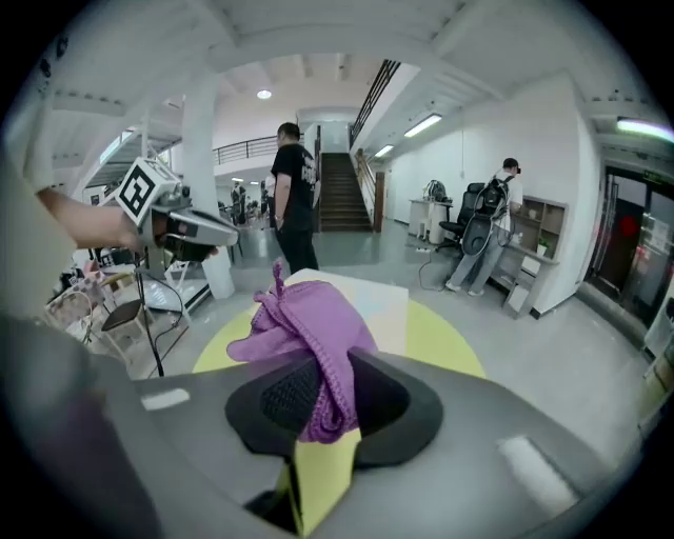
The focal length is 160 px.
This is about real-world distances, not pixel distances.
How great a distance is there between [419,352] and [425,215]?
3444 mm

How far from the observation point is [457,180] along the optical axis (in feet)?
7.44

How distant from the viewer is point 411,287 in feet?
6.16

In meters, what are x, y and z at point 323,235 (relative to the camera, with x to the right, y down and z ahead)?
(-0.251, -0.682, 3.097)

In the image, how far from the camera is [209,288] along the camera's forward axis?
1614 millimetres

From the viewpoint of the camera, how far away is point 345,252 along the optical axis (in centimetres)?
221.5

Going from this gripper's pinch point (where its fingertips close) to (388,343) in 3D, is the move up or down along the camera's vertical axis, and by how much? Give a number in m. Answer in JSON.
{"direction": "down", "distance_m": 0.075}

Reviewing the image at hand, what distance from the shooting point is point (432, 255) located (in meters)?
2.09

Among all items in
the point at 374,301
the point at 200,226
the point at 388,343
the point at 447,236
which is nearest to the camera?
the point at 200,226

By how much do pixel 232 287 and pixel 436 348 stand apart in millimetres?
2087

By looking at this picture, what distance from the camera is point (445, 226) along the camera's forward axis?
207.7 cm

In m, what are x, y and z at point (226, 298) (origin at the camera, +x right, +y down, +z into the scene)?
(-1.298, 0.342, 1.652)

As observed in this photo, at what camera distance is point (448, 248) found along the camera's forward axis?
2.35 meters

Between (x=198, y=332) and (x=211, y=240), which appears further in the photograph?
(x=198, y=332)

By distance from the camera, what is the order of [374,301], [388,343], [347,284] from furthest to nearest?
[347,284] > [374,301] > [388,343]

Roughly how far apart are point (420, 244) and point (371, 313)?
2672mm

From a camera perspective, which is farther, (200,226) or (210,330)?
(210,330)

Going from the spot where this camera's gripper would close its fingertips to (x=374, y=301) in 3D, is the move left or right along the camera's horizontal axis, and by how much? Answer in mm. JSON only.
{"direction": "right", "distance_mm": 95}

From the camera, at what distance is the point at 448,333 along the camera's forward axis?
1.090 ft

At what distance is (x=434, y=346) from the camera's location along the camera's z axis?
11.89 inches

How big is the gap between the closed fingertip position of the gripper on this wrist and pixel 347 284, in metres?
0.33

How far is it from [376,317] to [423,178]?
430.4 cm

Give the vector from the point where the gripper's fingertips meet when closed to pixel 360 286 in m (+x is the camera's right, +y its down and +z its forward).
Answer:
(0.072, -0.007, 0.315)

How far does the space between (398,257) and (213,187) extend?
2329 millimetres

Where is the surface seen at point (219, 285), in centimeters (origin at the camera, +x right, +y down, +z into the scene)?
(-133.6, 18.5, 157.4)

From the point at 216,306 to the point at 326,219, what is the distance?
2.85 meters
